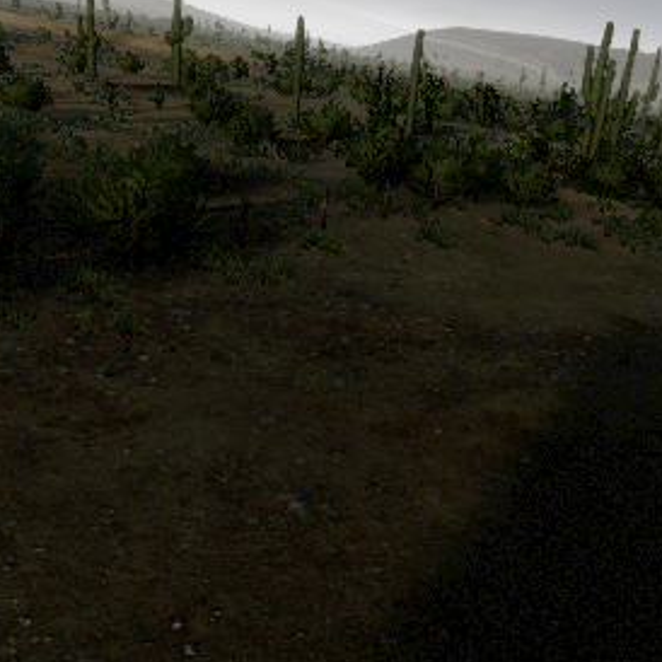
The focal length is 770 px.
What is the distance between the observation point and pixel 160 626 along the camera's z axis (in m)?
5.34

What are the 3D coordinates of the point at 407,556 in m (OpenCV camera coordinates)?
(0.63, 1.82, 6.12)

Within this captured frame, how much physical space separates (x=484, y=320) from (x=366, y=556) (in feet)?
23.0

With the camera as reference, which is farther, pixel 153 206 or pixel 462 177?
pixel 462 177

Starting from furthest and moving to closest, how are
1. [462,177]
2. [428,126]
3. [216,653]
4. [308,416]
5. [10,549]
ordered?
[428,126], [462,177], [308,416], [10,549], [216,653]

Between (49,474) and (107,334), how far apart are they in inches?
149

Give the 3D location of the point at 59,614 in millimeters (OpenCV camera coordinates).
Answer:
(-1717, 1863, 5388)

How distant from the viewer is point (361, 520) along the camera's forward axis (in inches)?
257

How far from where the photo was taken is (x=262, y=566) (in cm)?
597

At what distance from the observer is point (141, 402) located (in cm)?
857

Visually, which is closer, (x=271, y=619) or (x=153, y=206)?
(x=271, y=619)

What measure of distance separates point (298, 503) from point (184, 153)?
13892 mm

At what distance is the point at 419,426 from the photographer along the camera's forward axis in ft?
27.1

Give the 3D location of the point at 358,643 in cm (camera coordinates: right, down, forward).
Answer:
(21, 213, 522)

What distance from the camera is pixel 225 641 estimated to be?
206 inches

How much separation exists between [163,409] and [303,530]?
263cm

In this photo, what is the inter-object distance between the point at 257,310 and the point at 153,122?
27414 millimetres

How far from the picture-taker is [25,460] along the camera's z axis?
734cm

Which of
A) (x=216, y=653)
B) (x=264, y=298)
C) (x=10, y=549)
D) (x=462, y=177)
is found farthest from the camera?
(x=462, y=177)

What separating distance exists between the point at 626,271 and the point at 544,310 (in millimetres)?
5751

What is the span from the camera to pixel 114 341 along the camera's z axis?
34.2 feet

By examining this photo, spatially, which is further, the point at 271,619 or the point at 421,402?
the point at 421,402

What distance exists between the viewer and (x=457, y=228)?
1957 centimetres
